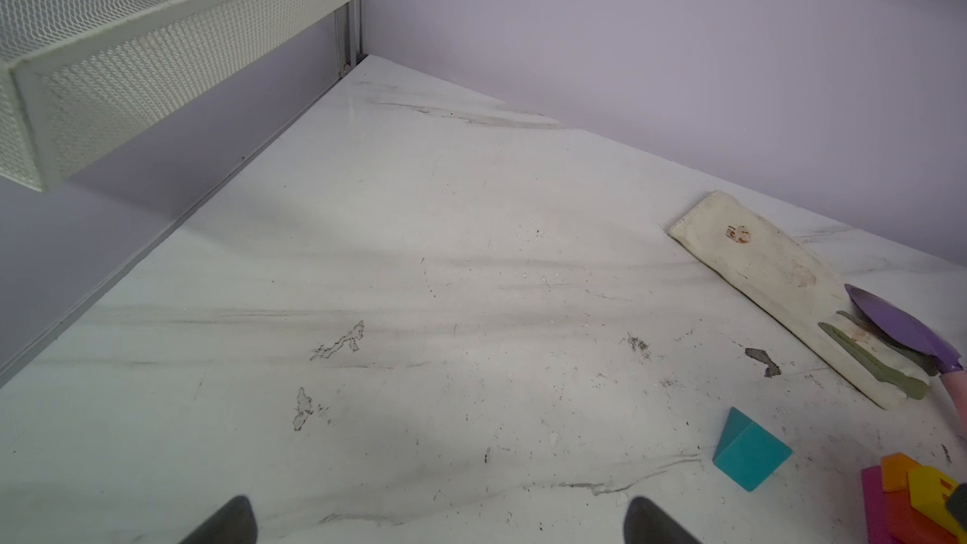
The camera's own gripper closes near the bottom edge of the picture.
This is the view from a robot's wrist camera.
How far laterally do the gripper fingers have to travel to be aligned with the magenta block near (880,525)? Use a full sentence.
The lateral move that lines the hand up with the magenta block near (880,525) is 12.2 in right.

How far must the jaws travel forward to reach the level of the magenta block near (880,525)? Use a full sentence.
Counting only the direction the gripper points, the magenta block near (880,525) is ahead of the jaw tips by 4.1 in.

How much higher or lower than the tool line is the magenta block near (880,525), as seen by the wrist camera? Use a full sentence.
The end-effector-frame vertical offset from the gripper line to the magenta block near (880,525) comes out to 6.1 in down.

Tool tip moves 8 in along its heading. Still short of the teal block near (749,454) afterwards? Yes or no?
No.

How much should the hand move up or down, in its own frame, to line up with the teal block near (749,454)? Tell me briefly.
Go 4.7 in down.

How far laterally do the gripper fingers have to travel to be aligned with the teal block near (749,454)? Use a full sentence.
Taken left-right from the claw, the teal block near (749,454) is located 8.8 in right.

